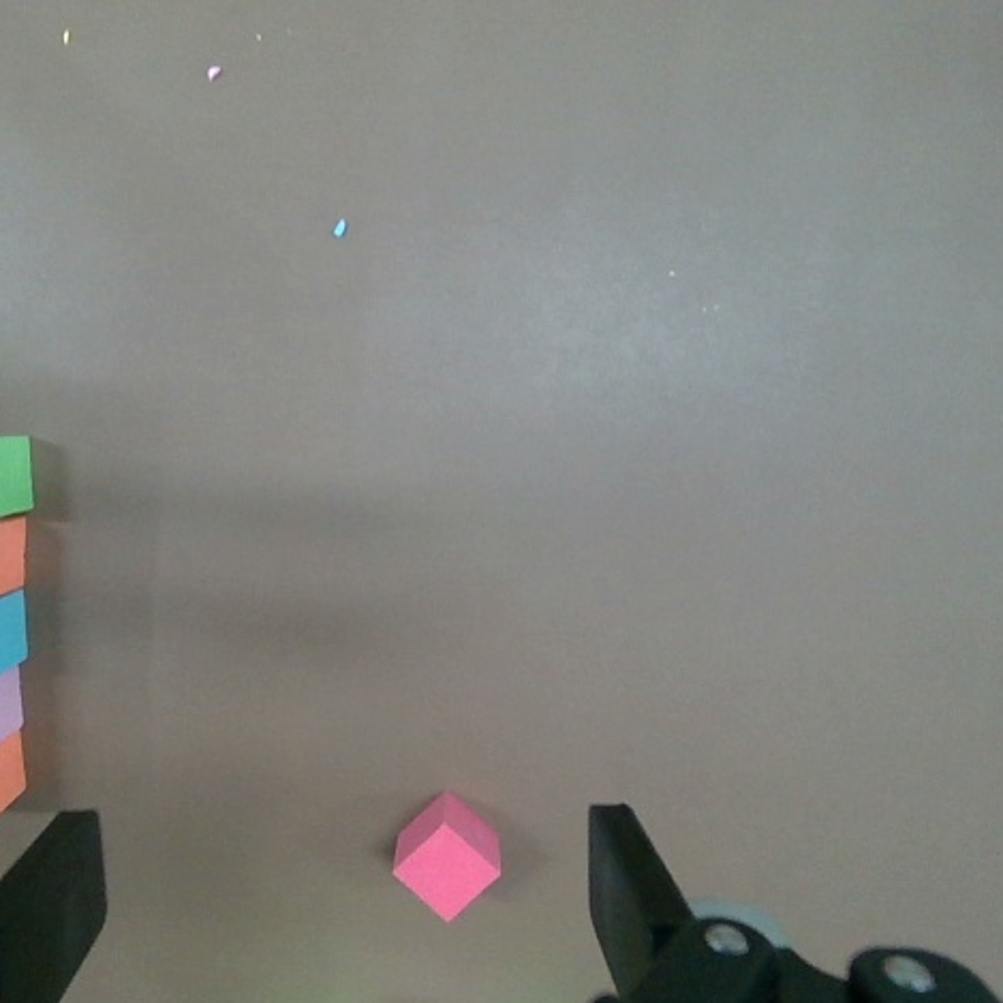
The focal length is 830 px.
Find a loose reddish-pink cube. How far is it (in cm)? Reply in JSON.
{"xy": [448, 856], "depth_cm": 63.0}
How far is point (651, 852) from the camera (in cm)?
16.5
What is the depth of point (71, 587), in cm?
68.7
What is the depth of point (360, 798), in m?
0.692
